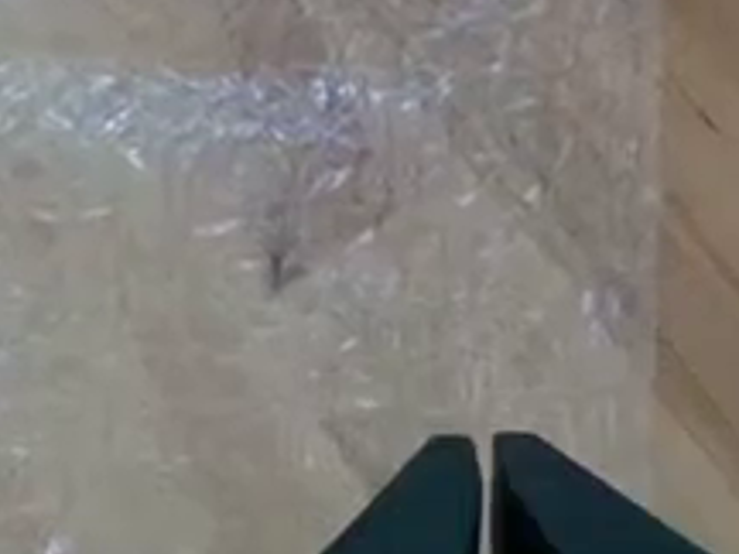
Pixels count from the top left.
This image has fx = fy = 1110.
Prompt: At what distance from the camera does point [549, 429] appear (inches)?
Response: 6.7

Prompt: What distance separates point [306, 182] from the camera (inches)?
Response: 7.4

Prompt: Give me the depth of point [384, 53]. (Unit: inches)
Response: 7.7

Prompt: Point [326, 117] is how far from point [306, 182] (inches)?
Response: 0.5

Prompt: Estimate the distance from the camera to point [326, 117]. (Unit: inches)
Response: 7.5

Prompt: If I drew a straight line from point [446, 237] to point [638, 470], how long would it be (inches)?
Response: 1.9

